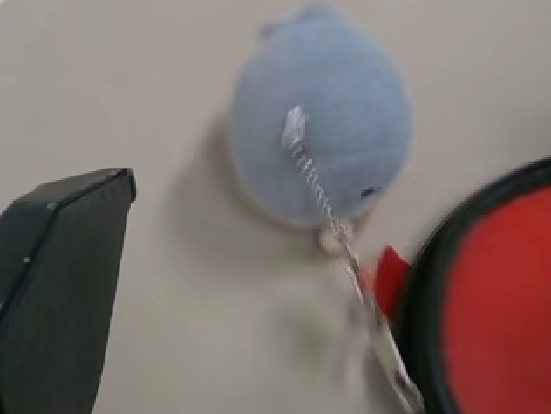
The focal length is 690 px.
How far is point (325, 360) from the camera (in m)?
0.235
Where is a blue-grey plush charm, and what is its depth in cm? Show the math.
Pixel: (314, 65)
Endpoints: (255, 199), (377, 46)
Span in pixels = √((377 − 255)² + (199 − 46)²) = 196 px
Real span ≈ 7.6 cm
Depth = focal length × real span / span in pixels = 690 × 7.6 / 196 = 26.8 cm
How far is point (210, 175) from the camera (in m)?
0.298
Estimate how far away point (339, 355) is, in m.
0.236
